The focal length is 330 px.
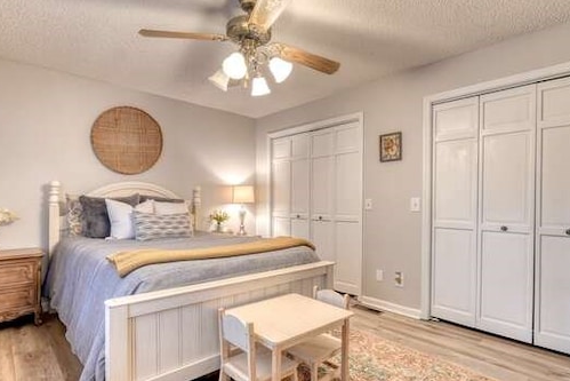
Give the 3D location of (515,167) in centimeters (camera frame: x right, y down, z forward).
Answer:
(175, -17, 259)

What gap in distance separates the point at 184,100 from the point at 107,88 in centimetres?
85

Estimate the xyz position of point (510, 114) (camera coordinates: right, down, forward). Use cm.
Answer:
(172, -57, 263)

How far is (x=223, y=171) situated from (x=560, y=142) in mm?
3450

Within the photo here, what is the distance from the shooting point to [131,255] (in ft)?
5.68

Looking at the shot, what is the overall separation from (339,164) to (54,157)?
2.91 meters

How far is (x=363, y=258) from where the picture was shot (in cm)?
349

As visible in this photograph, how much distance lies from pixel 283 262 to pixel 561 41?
244cm

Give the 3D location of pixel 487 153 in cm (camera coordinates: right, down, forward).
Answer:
(162, -29, 273)

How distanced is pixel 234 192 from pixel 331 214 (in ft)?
4.31

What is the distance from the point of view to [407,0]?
2.11m

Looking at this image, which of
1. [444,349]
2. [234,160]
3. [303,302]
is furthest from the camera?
[234,160]

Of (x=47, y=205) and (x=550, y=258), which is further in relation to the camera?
(x=47, y=205)

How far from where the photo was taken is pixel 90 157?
3.38 meters

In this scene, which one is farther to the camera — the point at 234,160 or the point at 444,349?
the point at 234,160

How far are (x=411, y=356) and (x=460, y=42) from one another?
2.36 m

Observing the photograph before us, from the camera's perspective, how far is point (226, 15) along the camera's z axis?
7.42 ft

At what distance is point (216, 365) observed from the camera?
1786 millimetres

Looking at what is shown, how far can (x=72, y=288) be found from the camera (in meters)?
2.26

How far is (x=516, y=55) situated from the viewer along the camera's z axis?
258 centimetres

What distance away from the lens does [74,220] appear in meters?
3.12

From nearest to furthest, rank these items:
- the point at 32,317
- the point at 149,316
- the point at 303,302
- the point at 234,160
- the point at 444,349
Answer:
1. the point at 149,316
2. the point at 303,302
3. the point at 444,349
4. the point at 32,317
5. the point at 234,160

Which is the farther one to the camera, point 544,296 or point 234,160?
point 234,160
